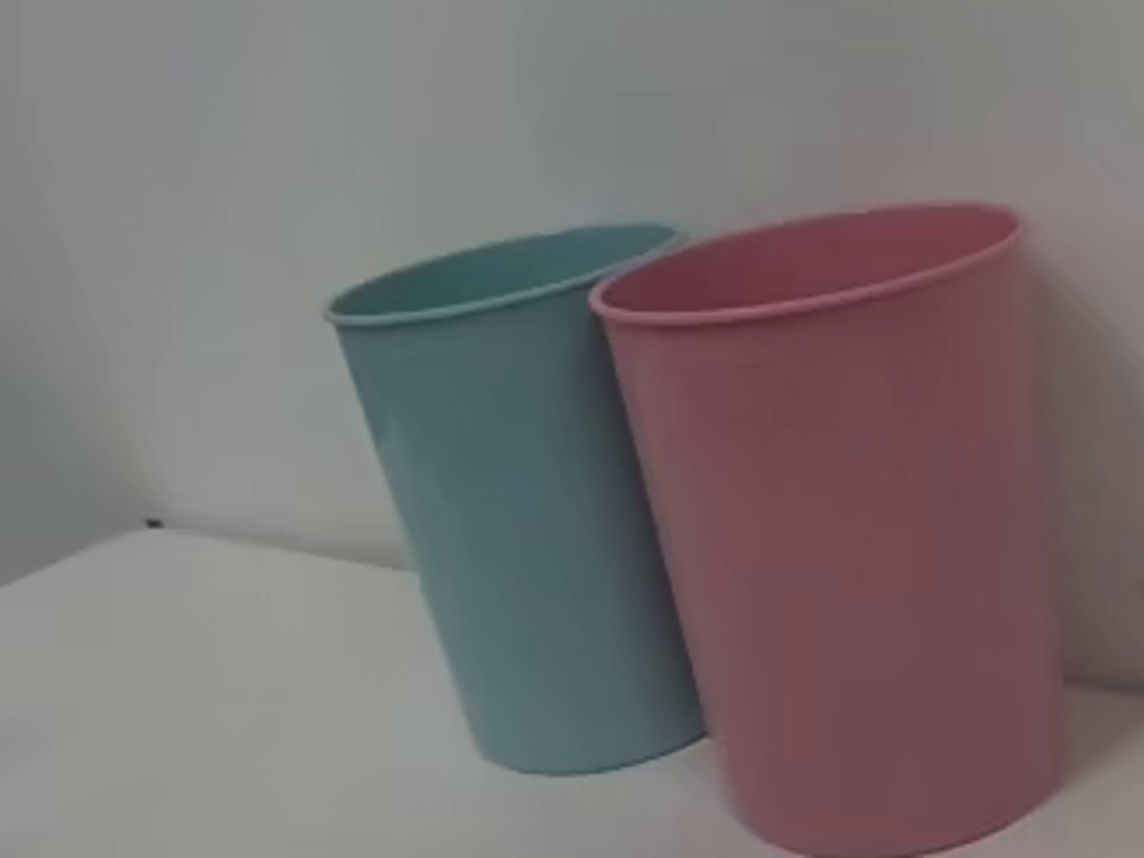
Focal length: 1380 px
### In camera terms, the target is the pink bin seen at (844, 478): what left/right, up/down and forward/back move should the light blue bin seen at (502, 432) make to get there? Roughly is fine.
13 centimetres to the right, 3 centimetres down, 9 centimetres back

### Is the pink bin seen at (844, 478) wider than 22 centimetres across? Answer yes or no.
no

